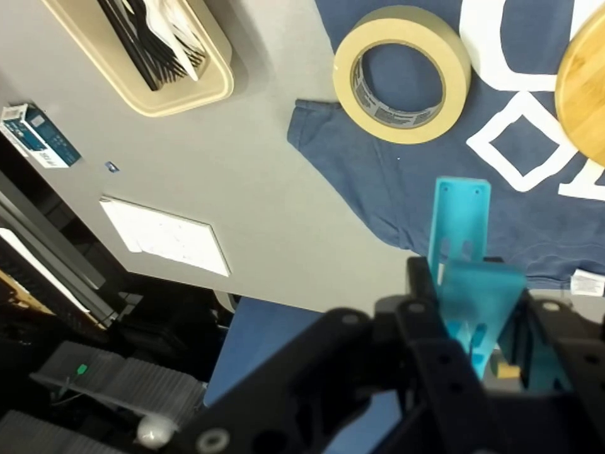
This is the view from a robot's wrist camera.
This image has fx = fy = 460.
Not the length, the width: how wide is the tape roll?
(1) 23.0 cm (2) 11.1 cm
(2)

